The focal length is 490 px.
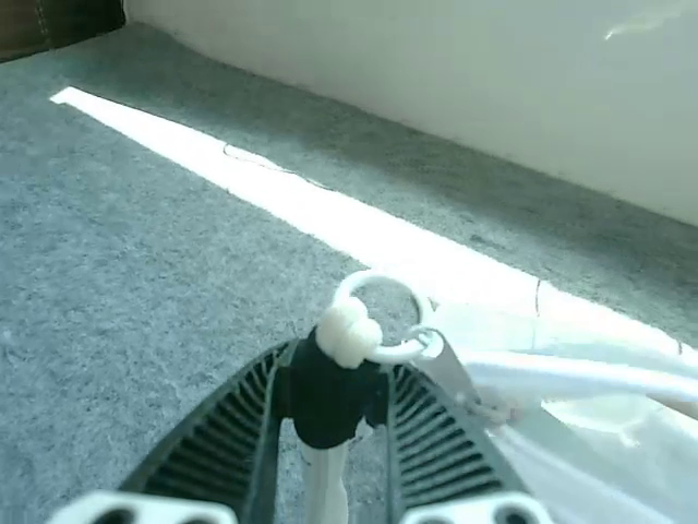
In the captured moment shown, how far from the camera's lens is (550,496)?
0.753 feet

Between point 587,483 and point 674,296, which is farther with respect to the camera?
point 674,296

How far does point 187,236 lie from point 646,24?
37.7 cm

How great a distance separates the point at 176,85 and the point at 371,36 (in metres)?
0.23

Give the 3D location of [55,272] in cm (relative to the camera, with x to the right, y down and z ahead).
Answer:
(-20.5, 0.7, 33.0)

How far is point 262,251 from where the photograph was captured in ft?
1.18

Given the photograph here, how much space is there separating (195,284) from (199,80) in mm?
345

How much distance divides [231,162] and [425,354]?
14.34 inches

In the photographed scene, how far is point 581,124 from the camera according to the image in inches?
17.04

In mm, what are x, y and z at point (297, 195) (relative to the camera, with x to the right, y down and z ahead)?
(-54, -56, 416)

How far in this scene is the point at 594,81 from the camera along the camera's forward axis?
40.8 cm

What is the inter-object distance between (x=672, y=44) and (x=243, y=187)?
0.35 meters

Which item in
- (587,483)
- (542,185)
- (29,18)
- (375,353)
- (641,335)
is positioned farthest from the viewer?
(29,18)

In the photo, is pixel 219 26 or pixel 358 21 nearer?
pixel 358 21

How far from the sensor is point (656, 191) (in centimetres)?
42.8

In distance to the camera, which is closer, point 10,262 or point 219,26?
point 10,262

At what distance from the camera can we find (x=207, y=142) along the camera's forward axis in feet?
1.55

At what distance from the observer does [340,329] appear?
0.363 ft

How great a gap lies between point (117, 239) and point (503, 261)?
0.28 m

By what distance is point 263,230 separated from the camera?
0.38 metres

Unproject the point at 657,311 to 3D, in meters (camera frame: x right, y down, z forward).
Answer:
(0.204, 0.034, 0.340)

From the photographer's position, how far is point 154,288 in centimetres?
32.5

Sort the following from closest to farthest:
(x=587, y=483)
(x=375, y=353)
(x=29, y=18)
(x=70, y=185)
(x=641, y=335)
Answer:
(x=375, y=353) < (x=587, y=483) < (x=641, y=335) < (x=70, y=185) < (x=29, y=18)
